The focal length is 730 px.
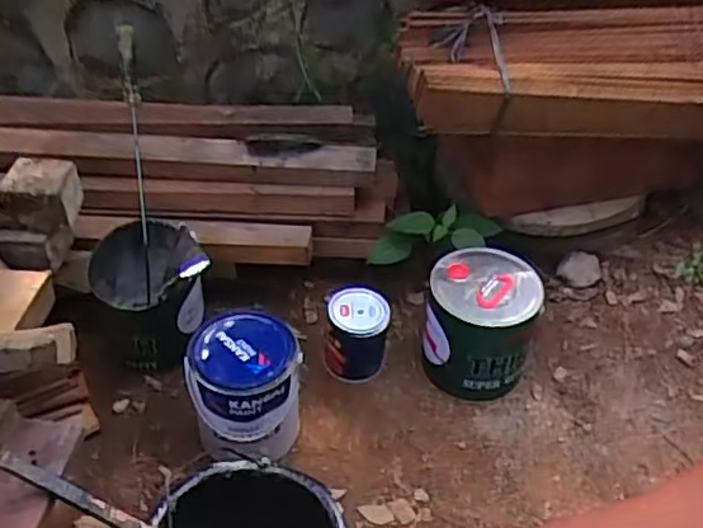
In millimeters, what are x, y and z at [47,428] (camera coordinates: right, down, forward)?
(-396, 214, 952)

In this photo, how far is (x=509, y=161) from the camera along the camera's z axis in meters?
1.329

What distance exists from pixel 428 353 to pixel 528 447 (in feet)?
0.747

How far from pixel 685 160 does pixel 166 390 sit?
1.079 m

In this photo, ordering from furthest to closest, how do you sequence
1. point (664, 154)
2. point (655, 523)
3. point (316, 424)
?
point (664, 154) → point (316, 424) → point (655, 523)

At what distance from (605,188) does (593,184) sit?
0.115 feet

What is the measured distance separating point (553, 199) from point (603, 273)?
209 mm

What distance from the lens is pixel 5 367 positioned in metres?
0.880

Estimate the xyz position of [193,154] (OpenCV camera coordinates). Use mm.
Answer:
(-298, -207, 1380)

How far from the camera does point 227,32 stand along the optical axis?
1.618m

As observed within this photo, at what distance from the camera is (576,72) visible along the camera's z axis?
4.199 feet

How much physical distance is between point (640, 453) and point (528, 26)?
0.768m

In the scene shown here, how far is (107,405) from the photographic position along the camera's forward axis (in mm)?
1248

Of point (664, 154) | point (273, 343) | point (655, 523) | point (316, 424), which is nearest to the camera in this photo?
point (655, 523)

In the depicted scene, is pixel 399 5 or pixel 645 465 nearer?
pixel 645 465

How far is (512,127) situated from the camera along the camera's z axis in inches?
49.60

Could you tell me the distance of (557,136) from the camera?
1.311m

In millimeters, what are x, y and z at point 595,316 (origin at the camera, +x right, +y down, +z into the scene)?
(482, 104, 1443)

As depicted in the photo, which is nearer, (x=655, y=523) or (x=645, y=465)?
(x=655, y=523)

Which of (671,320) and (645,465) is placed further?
(671,320)

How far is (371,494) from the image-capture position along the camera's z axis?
1.145 m

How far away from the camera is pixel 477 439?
1.225 m

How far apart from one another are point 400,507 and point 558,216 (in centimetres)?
65.2
